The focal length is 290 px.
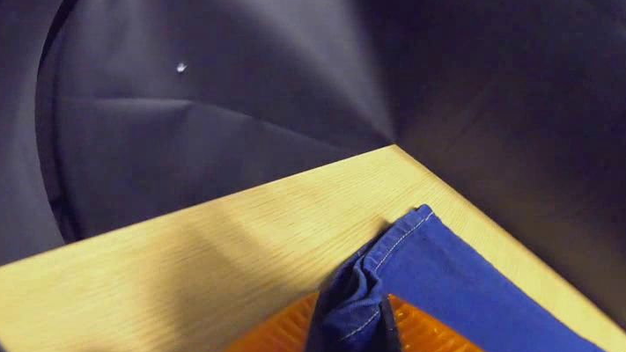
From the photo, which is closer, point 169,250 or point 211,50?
point 169,250

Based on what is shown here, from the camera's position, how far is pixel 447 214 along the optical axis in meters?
0.276

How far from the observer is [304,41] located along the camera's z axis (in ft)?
0.811

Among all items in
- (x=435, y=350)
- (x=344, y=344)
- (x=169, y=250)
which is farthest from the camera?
(x=169, y=250)

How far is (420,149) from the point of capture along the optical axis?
0.327m

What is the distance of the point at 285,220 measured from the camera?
0.671 ft

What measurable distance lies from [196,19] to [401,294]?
0.970 ft

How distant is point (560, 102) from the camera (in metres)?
0.167

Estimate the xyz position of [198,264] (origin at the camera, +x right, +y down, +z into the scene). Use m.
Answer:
(-0.071, 0.059, 0.153)

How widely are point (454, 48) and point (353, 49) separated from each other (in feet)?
0.340

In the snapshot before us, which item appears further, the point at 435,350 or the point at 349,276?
the point at 349,276

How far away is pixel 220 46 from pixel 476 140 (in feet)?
0.914

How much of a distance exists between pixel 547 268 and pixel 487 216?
12.1cm

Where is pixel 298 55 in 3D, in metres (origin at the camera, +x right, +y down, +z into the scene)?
(-0.019, -0.135, 0.255)

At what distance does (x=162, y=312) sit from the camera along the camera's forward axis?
0.391 feet

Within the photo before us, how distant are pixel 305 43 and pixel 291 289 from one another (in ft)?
0.794

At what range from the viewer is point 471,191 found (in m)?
0.301

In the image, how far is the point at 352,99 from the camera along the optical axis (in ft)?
0.988

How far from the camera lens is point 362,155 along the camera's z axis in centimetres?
31.5

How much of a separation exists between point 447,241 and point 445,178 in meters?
0.128

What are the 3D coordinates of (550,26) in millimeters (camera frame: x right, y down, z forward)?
(186, -143, 136)

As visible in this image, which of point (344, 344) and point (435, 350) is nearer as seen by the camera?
point (435, 350)

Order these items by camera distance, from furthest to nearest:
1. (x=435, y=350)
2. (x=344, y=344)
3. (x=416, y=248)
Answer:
(x=416, y=248), (x=344, y=344), (x=435, y=350)
